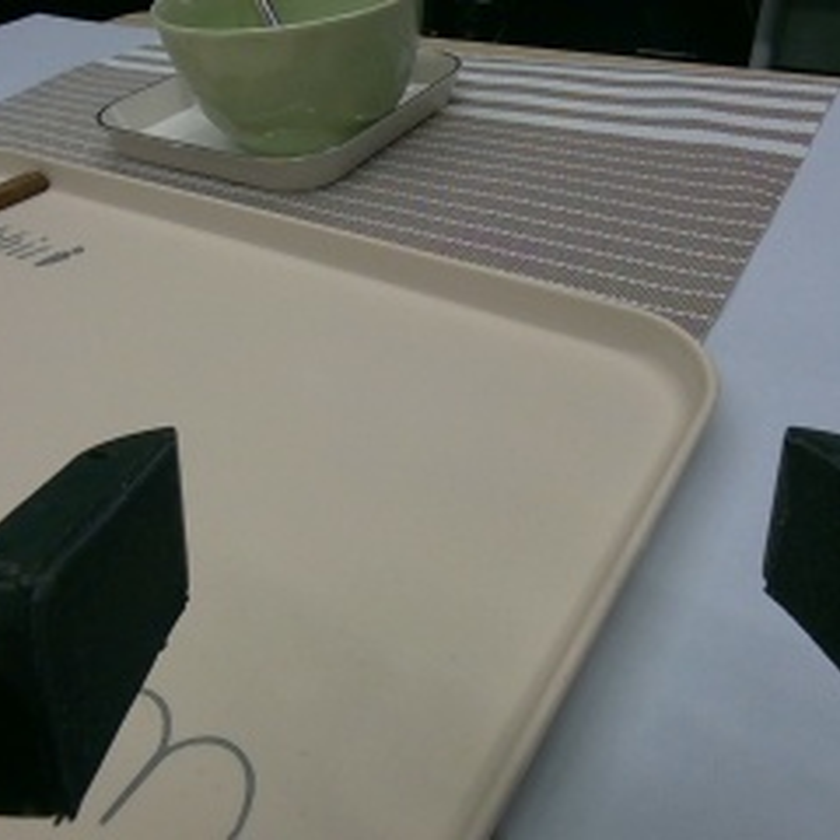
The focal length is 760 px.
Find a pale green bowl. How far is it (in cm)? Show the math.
Location: (295, 82)
Opposite edges: (183, 78), (407, 78)
Apparent span = 407 - 183 = 224 px
Actual span ≈ 9.6 cm
Distance = focal length × actual span / apparent span = 760 × 9.6 / 224 = 32.6 cm
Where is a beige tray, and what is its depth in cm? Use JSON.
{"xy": [435, 414], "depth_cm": 21.5}
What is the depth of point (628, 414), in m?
0.208
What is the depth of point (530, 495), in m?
0.190
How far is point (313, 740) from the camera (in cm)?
14.8
